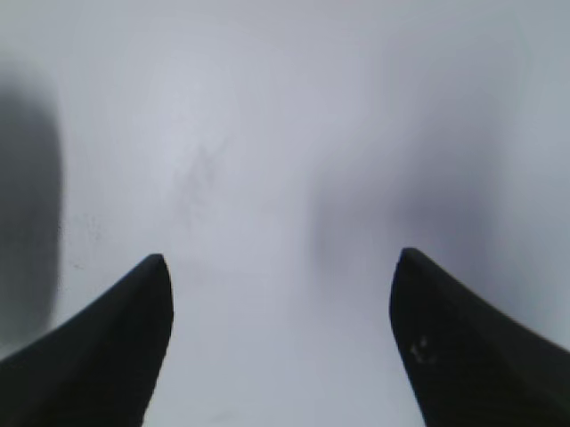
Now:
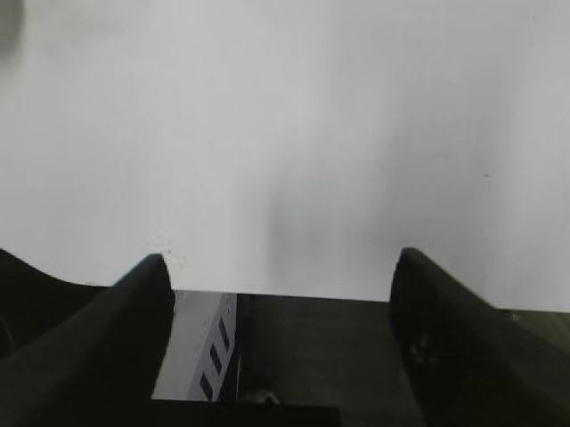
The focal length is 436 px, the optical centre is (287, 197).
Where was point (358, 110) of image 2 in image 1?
out of view
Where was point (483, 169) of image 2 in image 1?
out of view
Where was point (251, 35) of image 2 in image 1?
out of view
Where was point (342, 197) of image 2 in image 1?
out of view
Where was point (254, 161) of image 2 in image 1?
out of view
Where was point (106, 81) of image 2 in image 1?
out of view
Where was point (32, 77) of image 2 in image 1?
out of view
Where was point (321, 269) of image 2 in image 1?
out of view
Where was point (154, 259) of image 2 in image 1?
on the gripper
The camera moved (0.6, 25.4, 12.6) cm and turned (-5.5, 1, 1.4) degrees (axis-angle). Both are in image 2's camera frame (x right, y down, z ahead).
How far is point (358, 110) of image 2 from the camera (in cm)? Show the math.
Same point in image 1: out of view, so can't triangulate
Depth: about 21.5 cm
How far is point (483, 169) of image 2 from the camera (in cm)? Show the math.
Same point in image 1: out of view, so can't triangulate
Depth: about 21.8 cm
